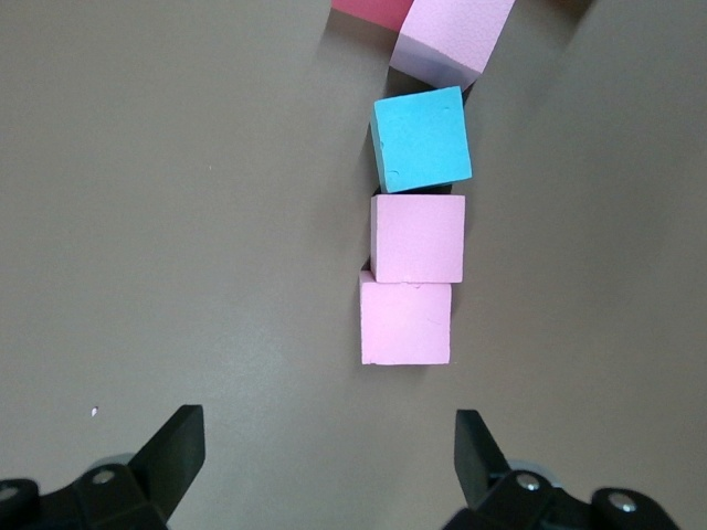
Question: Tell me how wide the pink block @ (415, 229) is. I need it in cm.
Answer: 6.3

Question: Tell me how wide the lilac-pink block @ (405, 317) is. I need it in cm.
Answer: 6.3

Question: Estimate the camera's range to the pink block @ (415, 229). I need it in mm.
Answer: 292

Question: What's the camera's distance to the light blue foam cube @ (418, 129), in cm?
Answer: 28.7

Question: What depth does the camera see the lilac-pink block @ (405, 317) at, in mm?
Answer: 304

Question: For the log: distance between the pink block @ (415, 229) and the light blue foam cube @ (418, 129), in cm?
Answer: 6.7

